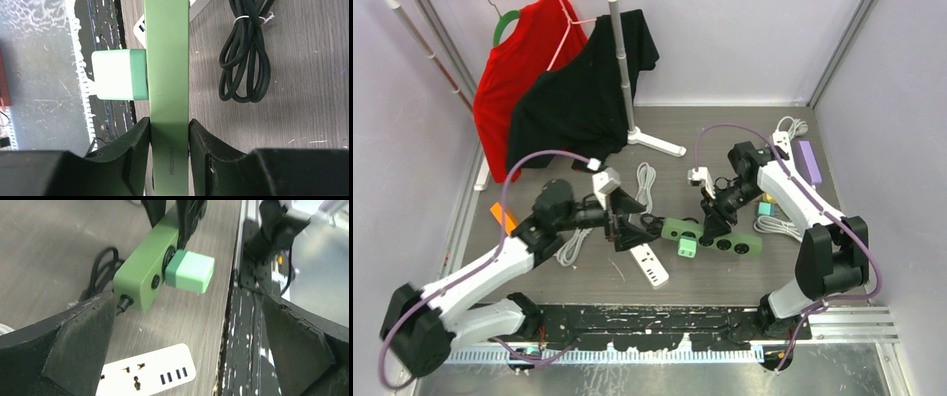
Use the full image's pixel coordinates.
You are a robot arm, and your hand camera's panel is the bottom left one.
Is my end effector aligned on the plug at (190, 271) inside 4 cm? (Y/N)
N.

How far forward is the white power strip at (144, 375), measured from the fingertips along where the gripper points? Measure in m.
About 0.008 m.

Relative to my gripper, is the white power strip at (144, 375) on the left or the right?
Left.

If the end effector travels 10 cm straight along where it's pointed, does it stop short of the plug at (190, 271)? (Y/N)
N.

